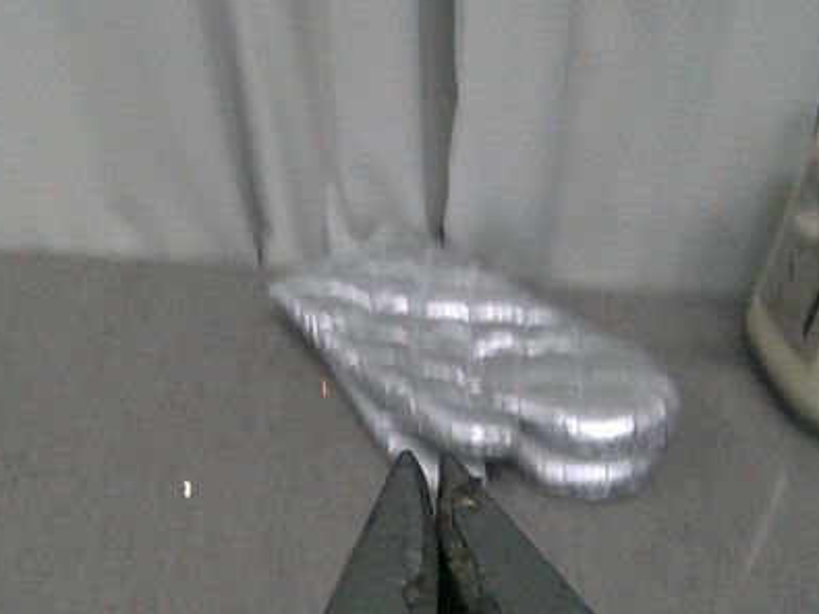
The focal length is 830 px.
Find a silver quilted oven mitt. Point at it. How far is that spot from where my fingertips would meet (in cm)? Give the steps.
Where the fingertips would meet: at (419, 461), depth: about 10.2 cm
Silver quilted oven mitt: at (453, 361), depth: about 53.9 cm
Forward = object depth - fingertip depth = 53.9 - 10.2 = 43.7 cm
Right of the fingertips: about 6.6 cm
Down from the fingertips: about 1.4 cm
Total distance = sqrt(forward^2 + right^2 + down^2) = sqrt(43.7^2 + 6.6^2 + 1.4^2) = 44.2 cm
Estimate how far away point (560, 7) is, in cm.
54.5
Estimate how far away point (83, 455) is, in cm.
50.0
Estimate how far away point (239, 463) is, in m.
0.500
